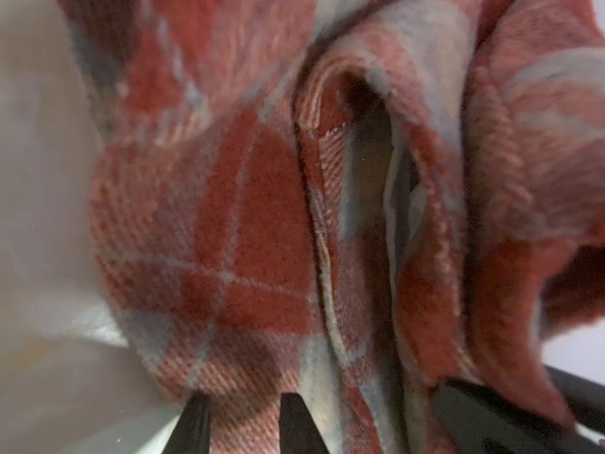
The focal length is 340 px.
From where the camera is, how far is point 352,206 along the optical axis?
10.8 centimetres

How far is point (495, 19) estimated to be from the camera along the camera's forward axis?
0.127 m

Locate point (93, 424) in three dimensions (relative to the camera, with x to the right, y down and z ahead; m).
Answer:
(-0.050, 0.044, 0.074)

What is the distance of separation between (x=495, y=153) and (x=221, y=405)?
0.300ft

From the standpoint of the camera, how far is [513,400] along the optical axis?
98 mm

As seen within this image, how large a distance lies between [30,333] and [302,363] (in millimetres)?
77

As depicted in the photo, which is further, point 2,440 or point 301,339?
point 301,339

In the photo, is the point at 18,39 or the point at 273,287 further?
the point at 273,287

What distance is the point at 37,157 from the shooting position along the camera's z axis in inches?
2.27

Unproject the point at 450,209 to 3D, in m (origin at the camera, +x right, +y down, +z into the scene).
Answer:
(0.033, -0.004, 0.086)

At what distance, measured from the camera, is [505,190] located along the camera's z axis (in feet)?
0.281

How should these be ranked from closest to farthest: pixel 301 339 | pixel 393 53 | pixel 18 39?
pixel 18 39 < pixel 393 53 < pixel 301 339

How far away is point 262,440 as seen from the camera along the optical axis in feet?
0.338

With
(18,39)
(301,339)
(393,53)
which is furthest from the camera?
(301,339)

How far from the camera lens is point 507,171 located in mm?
87

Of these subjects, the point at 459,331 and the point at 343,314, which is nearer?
the point at 459,331

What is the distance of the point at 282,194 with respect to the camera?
97mm

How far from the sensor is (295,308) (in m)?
0.106

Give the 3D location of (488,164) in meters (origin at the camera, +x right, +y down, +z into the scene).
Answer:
(0.043, -0.014, 0.090)

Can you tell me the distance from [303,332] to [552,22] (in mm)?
115

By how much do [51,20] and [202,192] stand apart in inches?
1.69

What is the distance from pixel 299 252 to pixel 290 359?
0.103 feet

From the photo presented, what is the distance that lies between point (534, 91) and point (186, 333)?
103mm
